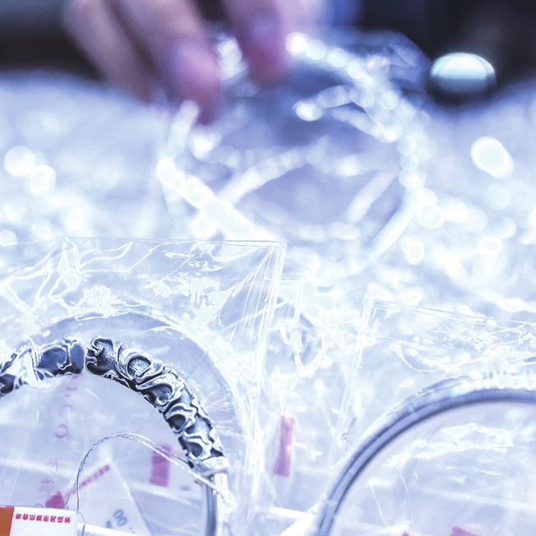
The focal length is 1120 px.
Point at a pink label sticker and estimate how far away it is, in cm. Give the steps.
Position in the image: (284, 447)
Edges: (281, 476), (288, 417)
Span in the image = √((288 - 281)² + (476 - 417)²) = 59 px
Real span ≈ 1.4 cm
Depth = focal length × real span / span in the image = 1120 × 1.4 / 59 = 26.6 cm
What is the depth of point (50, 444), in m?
0.259
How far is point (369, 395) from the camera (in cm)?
24.8
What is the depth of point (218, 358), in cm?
25.0
